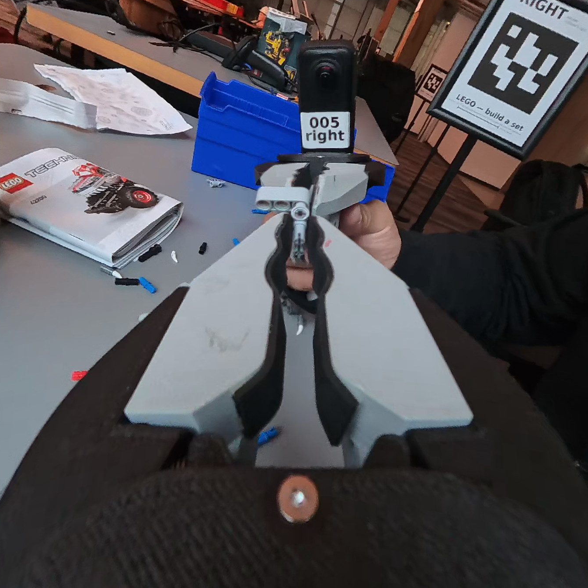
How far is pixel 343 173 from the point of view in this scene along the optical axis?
0.622ft

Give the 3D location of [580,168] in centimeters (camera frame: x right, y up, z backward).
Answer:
(86.8, 38.7, -100.7)

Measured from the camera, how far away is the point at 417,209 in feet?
10.065

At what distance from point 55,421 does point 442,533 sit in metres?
0.065

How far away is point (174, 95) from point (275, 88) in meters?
0.319

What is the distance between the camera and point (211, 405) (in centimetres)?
6.9

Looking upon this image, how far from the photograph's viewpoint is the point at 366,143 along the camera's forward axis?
76.5 cm

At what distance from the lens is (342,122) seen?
267mm

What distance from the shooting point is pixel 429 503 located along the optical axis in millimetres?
53

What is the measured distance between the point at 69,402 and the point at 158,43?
0.971m

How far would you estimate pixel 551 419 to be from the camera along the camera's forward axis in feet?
1.072

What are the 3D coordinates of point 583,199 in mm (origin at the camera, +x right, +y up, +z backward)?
(872, 292, -1010)

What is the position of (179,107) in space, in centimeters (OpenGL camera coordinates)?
(-23.0, 38.1, -67.4)

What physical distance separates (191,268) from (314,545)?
288mm

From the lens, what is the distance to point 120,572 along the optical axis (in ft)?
0.158

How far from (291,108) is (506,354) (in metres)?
0.510

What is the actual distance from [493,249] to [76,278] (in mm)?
405

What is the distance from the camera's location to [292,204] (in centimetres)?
15.3
